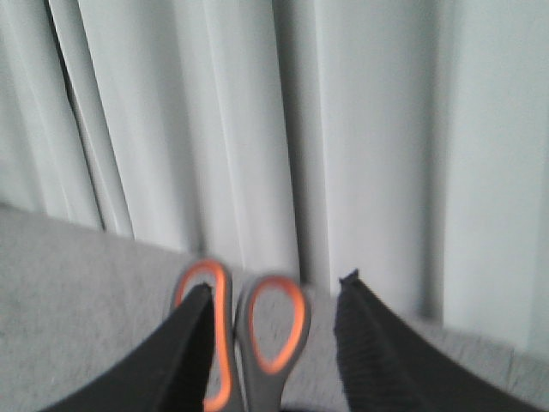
**How far is the surface at (449, 35) from the surface at (333, 127)? Round it. Don't use digits.**
twelve centimetres

**Has the surface at (442, 366) got more than 10 centimetres of space between it and the camera?**
no

**Tell me the distance from the camera to the surface at (449, 35). Round it. Don't use digits.**
thirty-four centimetres

